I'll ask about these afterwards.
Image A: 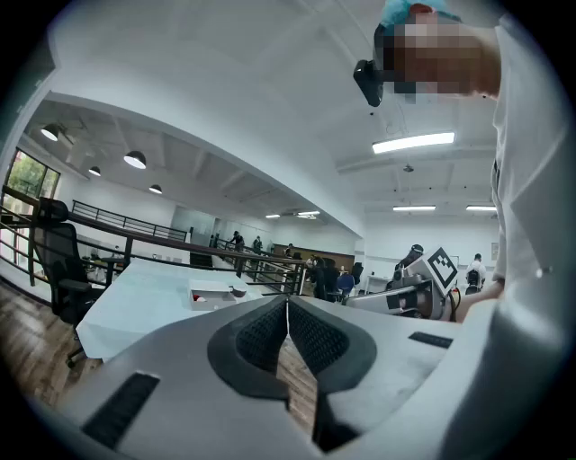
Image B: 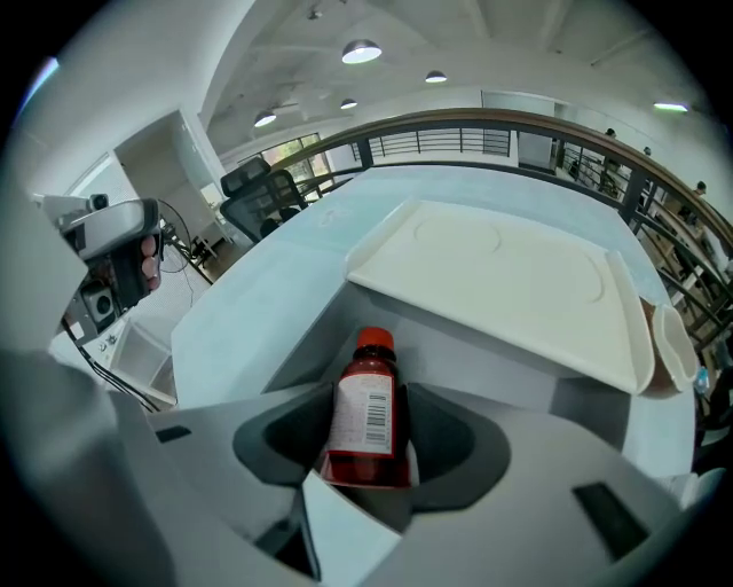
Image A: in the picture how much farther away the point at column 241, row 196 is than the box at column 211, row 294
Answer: It's 6.01 meters deeper.
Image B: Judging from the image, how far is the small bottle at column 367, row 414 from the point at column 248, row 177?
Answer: About 1.42 meters apart.
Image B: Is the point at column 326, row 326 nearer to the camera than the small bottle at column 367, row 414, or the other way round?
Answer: The closer one is the small bottle at column 367, row 414.
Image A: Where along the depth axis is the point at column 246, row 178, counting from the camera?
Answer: I'd estimate 5.24 meters.
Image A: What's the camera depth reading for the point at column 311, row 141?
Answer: It's 2.68 meters away.
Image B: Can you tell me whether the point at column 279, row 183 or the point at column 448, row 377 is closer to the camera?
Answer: It looks like the point at column 448, row 377 is nearer.
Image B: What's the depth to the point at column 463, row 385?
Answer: 0.13 meters, roughly.
